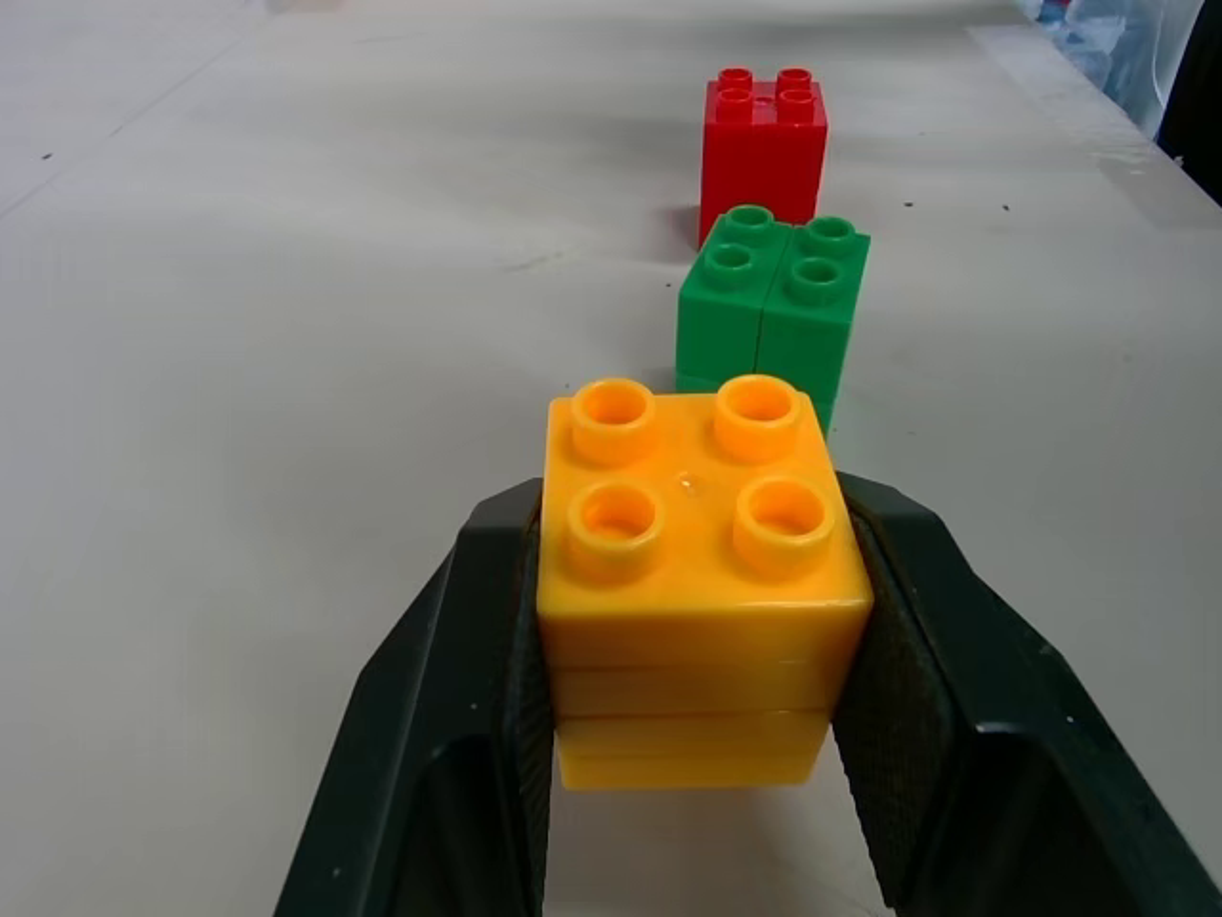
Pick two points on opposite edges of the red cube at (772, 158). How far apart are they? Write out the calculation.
Actual size ≈ 3.1 cm
Opposite edges: (703, 155), (823, 161)
Size in pixels = √((823 - 703)² + (161 - 155)²) = 120 px
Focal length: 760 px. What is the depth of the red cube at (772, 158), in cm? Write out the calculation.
Depth = focal length × actual size / size in pixels = 760 × 3.1 / 120 = 19.6 cm
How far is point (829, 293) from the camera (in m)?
0.137
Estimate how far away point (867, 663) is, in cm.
7.4
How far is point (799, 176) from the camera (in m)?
0.196
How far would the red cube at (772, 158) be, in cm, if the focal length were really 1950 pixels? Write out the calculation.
Depth = focal length × actual size / size in pixels = 1950 × 3.1 / 120 = 50.4 cm
